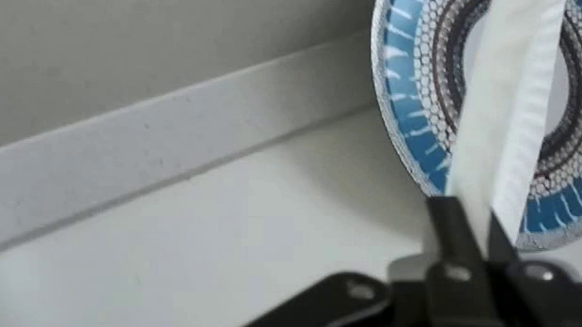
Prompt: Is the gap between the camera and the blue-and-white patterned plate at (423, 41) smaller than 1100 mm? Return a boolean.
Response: True

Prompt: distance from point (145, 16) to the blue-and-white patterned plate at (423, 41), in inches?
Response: ~12.0 in.

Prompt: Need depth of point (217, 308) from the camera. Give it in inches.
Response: ~26.6 in.

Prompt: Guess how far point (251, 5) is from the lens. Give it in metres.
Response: ~0.745 m.

